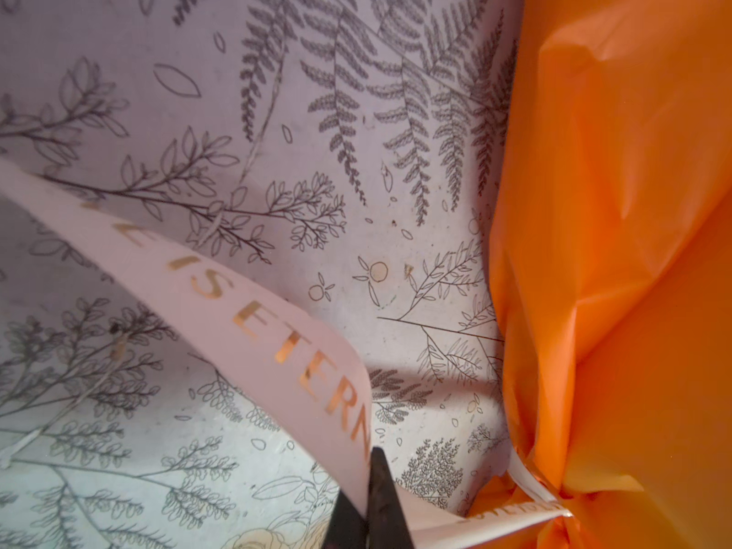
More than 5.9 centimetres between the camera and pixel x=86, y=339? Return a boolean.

true

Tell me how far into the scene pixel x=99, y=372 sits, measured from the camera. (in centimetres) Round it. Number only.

8

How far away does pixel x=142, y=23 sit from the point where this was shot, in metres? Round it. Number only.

0.08

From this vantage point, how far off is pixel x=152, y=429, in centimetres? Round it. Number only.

9

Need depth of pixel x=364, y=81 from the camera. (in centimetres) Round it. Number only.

11

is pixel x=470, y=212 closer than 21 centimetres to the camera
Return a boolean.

true

